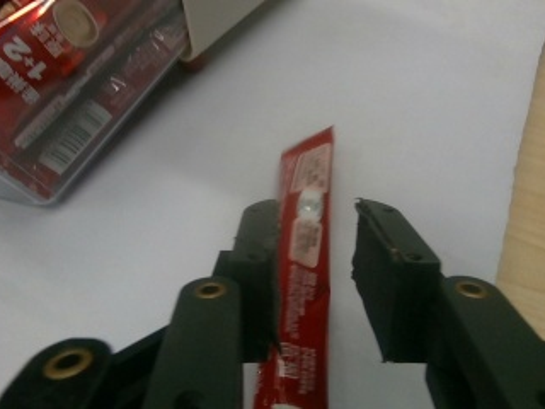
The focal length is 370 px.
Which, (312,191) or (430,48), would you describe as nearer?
(312,191)

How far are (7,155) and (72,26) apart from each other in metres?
0.05

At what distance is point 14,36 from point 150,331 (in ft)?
0.35

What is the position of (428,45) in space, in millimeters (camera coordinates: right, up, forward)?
(100, 102, 233)

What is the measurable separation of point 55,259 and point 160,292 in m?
0.04

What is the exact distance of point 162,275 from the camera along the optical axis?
14.0cm

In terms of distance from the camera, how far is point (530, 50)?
229 millimetres

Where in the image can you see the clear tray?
(34, 94)

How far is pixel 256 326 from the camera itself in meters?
0.07

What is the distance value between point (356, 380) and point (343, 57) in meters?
0.18

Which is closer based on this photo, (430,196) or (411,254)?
(411,254)

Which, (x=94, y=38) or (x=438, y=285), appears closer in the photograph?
(x=438, y=285)

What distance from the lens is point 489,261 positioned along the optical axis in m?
0.14

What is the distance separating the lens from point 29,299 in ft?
0.45

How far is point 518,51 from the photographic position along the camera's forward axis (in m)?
0.23

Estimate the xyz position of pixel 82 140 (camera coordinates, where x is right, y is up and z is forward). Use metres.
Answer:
(-0.079, 0.026, 0.155)

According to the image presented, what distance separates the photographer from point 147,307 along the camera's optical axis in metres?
0.13

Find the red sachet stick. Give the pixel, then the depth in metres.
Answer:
(304,256), 0.115 metres

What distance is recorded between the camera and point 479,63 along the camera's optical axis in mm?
221
